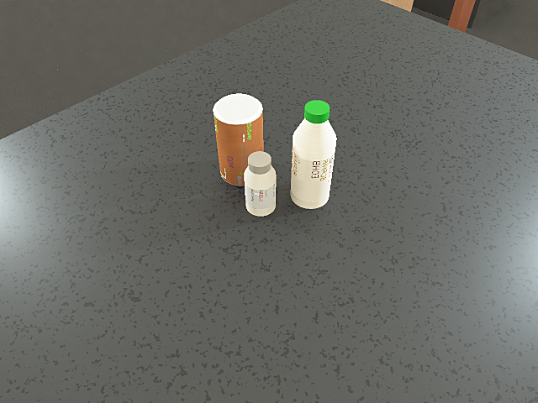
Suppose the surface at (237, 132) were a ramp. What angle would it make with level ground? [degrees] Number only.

90

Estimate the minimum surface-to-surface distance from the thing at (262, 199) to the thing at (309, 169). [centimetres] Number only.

2.4

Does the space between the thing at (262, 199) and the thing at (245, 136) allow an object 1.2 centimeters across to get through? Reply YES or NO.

YES

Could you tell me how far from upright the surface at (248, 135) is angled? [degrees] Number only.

0

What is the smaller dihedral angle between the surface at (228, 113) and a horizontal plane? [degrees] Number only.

1

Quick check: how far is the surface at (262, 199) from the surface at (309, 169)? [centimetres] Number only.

7.6

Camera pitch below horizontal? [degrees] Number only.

48

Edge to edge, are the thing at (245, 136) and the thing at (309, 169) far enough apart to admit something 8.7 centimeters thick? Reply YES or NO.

NO

